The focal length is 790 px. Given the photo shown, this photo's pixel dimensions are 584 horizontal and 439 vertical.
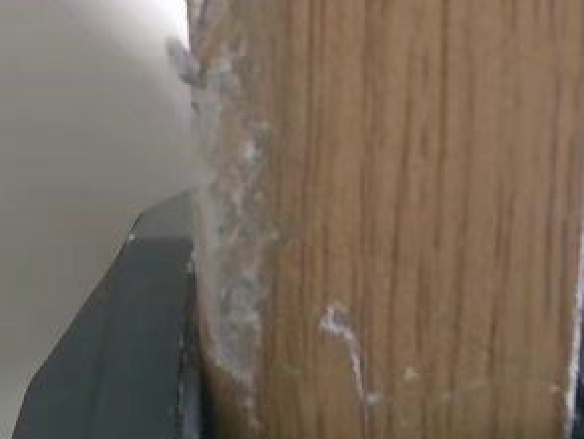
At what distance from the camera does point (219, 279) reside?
6.1 centimetres

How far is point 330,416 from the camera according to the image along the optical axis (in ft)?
0.201

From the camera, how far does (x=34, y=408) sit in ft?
0.200

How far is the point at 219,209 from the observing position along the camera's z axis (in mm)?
60

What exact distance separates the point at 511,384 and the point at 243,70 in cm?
3.1

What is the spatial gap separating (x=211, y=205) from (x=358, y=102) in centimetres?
1.4

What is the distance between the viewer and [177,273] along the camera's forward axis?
73 millimetres

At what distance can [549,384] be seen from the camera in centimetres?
6.2

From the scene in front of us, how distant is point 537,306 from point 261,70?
27 mm

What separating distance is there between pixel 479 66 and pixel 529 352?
0.86 inches

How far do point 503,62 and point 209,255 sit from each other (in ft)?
0.087

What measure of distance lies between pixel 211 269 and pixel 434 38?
0.080ft

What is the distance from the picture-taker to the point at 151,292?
7.1cm

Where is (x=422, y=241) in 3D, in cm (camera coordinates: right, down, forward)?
(1.0, 0.2, 6.0)

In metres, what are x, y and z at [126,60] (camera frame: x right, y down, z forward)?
(-0.031, -0.030, 0.145)

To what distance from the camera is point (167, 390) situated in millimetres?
61

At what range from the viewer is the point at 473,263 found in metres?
0.060

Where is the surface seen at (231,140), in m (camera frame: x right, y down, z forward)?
(-0.005, -0.006, 0.059)
